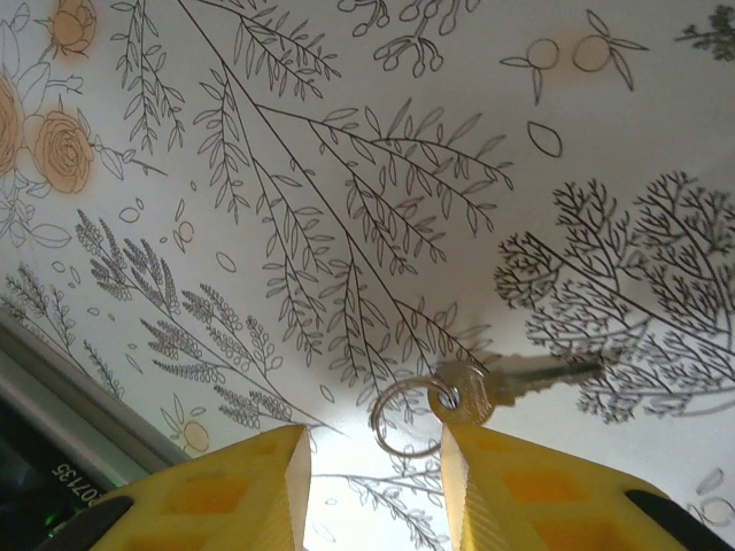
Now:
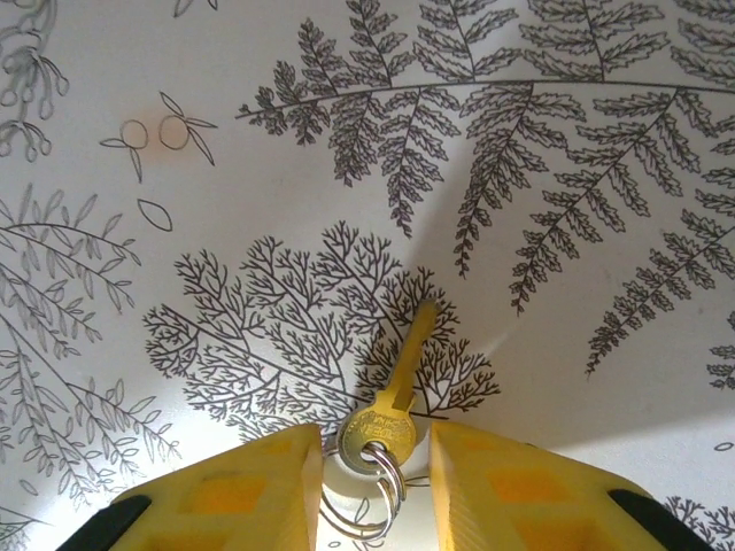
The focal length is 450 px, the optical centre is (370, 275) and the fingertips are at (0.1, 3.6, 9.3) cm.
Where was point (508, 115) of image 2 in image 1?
out of view
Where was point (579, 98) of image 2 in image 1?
out of view
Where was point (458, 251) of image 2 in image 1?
out of view
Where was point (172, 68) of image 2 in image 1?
out of view
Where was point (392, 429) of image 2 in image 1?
out of view
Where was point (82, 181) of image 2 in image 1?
[468, 100]
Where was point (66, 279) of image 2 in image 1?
[422, 196]
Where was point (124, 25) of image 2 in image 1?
out of view
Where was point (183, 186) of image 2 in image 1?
[587, 111]
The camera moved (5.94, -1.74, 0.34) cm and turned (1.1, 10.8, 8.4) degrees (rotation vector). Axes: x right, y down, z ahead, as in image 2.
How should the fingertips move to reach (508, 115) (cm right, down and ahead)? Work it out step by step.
In image 1: out of view, so can't triangulate
Estimated depth: about 7.9 cm
Right of the camera = (x - centre x) * depth / focal length = (508 - 370) * 7.9 / 450 = 2.4 cm
Down from the camera = (y - centre y) * depth / focal length = (115 - 275) * 7.9 / 450 = -2.8 cm
Offset = (right, down, depth) - fingertips = (2.4, -2.8, 7.9) - (0.1, 3.6, 9.3) = (2.3, -6.4, -1.4) cm
Would the fingertips close on that exact spot? no
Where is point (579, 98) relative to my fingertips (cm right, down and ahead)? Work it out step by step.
In image 1: out of view, so can't triangulate
Estimated depth: about 7.6 cm
Right of the camera = (x - centre x) * depth / focal length = (579 - 370) * 7.6 / 450 = 3.5 cm
Down from the camera = (y - centre y) * depth / focal length = (98 - 275) * 7.6 / 450 = -3.0 cm
Offset = (right, down, depth) - fingertips = (3.5, -3.0, 7.6) - (0.1, 3.6, 9.3) = (3.4, -6.6, -1.7) cm
Would the fingertips close on that exact spot? no
